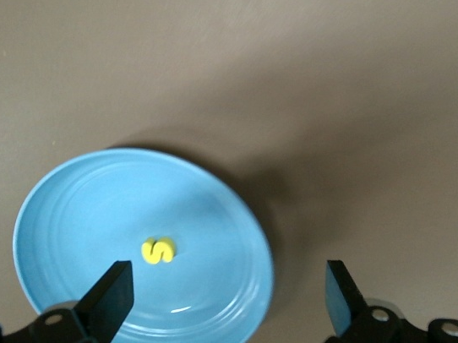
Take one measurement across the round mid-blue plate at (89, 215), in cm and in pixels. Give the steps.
True span ~ 19.0 cm
Edge pixels: (13, 245), (268, 245)
Span in the image = 268 - 13 = 255 px
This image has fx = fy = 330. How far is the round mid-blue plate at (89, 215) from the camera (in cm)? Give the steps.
Distance = focal length * true span / span in the image = 330 * 19.0 / 255 = 24.6 cm
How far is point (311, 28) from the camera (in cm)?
21.2
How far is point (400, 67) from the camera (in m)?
0.21
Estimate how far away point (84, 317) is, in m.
0.11
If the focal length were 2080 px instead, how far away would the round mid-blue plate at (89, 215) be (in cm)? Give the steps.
Distance = focal length * true span / span in the image = 2080 * 19.0 / 255 = 155.0 cm
